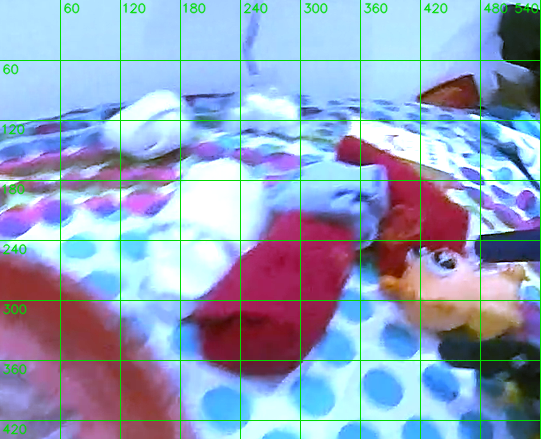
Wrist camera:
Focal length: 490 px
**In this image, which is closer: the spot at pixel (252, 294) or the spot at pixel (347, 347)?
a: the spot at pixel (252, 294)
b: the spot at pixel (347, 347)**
a

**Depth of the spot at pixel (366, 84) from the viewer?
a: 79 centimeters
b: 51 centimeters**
b

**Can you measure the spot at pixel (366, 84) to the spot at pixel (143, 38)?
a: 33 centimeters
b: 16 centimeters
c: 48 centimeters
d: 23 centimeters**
d

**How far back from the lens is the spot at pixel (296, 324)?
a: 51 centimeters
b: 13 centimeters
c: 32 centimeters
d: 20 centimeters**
d

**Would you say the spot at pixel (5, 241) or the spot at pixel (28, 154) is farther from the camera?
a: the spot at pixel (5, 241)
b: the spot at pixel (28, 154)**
b

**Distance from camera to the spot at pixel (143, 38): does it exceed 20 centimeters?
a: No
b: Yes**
b

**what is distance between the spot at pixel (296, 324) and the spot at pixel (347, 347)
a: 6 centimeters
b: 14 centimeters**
a

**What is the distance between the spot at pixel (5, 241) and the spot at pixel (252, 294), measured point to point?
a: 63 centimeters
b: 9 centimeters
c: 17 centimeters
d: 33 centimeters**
c

